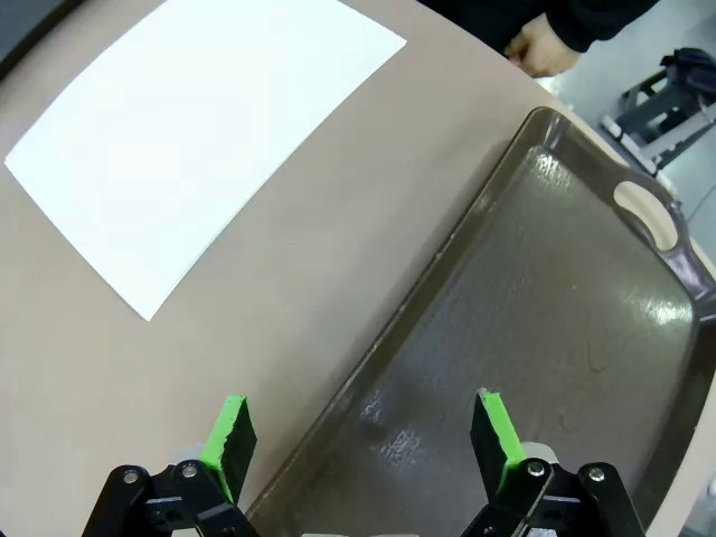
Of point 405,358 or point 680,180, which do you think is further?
point 680,180

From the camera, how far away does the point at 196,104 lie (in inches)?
10.56

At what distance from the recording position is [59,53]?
0.855 ft

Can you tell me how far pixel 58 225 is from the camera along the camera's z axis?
0.237m

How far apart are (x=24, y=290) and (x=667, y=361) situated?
52.5 centimetres

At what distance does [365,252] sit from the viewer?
10.44 inches

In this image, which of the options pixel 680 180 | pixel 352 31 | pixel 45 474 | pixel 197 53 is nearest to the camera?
pixel 45 474

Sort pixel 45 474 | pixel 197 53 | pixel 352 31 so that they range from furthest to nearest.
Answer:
1. pixel 352 31
2. pixel 197 53
3. pixel 45 474

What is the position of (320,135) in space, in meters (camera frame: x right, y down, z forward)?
(-0.028, -0.103, 0.276)

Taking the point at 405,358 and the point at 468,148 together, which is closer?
the point at 405,358

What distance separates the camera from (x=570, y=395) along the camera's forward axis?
0.855 ft

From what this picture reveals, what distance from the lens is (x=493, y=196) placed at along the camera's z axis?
26.7 centimetres

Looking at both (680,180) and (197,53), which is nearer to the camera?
(197,53)

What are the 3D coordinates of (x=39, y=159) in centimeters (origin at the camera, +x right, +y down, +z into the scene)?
(-25.9, -9.8, 24.3)

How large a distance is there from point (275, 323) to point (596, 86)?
1.998m

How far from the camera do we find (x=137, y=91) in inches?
10.39

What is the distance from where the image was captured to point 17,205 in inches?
9.20

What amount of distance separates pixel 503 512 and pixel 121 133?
32.3 centimetres

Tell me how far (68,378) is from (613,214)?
1.444 feet

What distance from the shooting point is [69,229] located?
238 millimetres

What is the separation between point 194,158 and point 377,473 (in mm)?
245

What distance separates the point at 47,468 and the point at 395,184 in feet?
1.080

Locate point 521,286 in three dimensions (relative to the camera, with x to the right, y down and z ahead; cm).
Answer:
(11.4, 0.5, 27.0)
